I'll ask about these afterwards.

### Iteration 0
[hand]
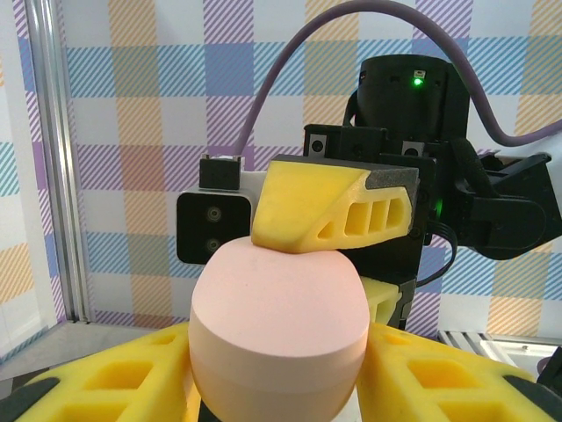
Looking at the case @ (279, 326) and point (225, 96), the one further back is point (225, 96).
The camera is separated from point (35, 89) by 63 centimeters.
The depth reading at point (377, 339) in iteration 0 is 8 centimeters.

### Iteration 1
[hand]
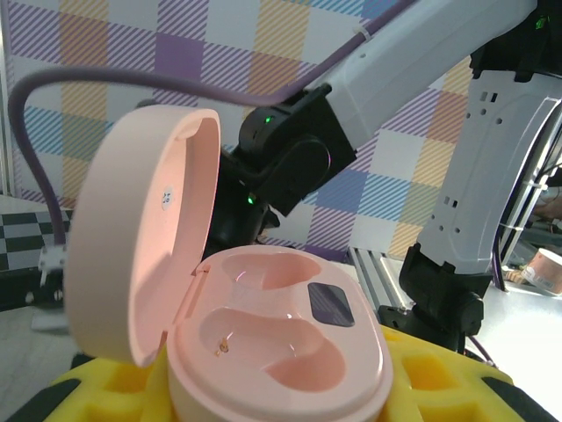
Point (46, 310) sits 23 centimeters from the camera.

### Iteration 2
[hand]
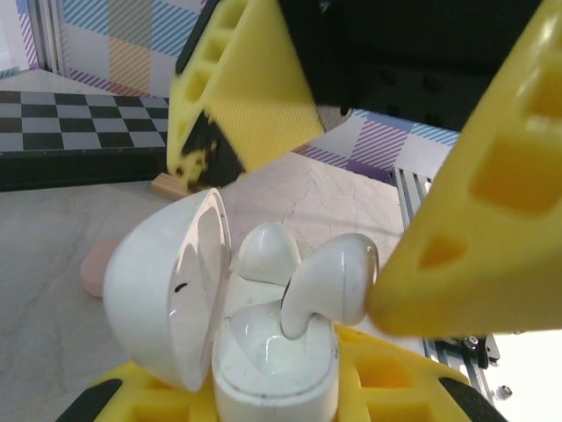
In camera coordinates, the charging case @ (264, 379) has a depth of 5 centimeters.
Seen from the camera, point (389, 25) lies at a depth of 11 centimeters.
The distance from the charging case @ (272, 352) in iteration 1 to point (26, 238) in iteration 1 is 51 centimeters.
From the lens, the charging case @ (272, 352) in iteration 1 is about 6 centimeters away.

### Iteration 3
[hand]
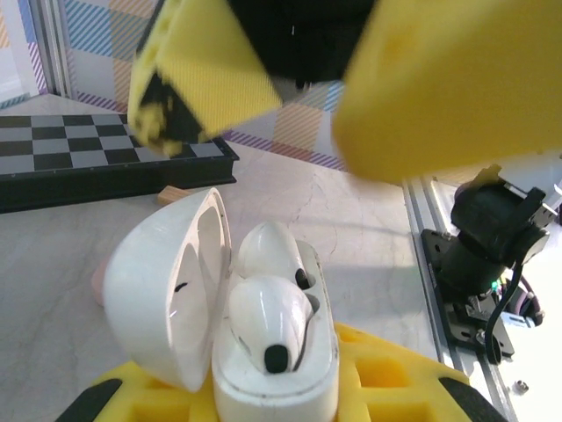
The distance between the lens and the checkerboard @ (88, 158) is 44 centimeters.
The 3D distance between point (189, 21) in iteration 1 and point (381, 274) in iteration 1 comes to 58 centimeters.
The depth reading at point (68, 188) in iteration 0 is 68 centimeters.
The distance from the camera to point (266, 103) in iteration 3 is 14 centimeters.
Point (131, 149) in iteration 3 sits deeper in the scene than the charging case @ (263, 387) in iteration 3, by 43 centimeters.
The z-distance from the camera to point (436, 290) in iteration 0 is 64 centimeters.
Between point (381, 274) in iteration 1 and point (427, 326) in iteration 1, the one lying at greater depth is point (381, 274) in iteration 1.
